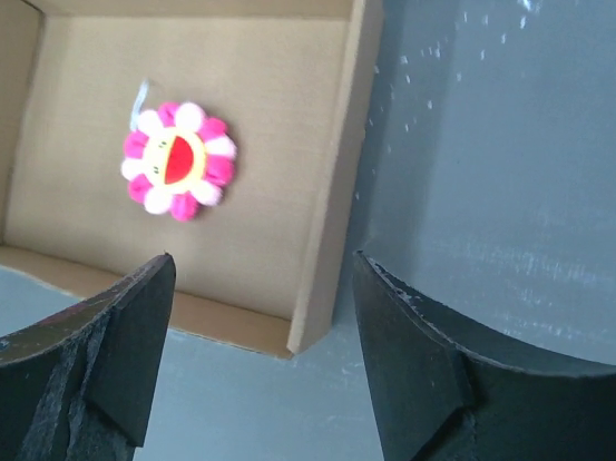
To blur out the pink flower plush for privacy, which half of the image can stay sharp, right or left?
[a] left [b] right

b

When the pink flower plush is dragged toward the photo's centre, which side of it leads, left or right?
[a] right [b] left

a

